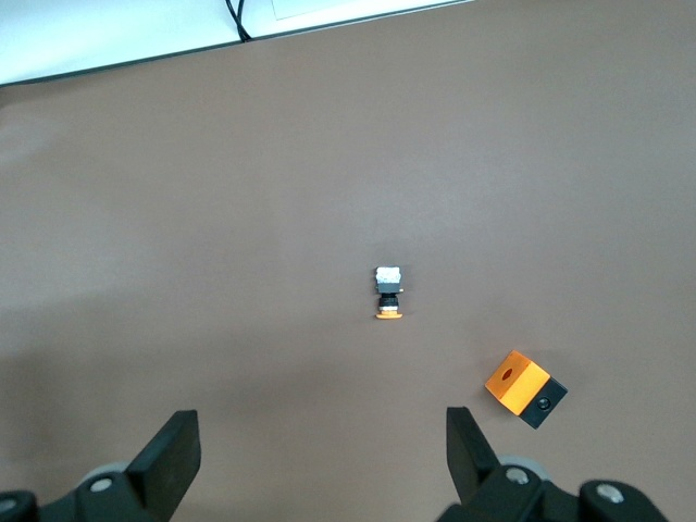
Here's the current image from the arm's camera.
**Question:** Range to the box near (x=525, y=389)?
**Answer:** 56.9cm

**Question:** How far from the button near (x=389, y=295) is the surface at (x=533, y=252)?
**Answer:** 23.0cm

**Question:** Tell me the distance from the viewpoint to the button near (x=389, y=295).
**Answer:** 63.0cm

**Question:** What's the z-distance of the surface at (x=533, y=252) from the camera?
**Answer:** 64.2cm

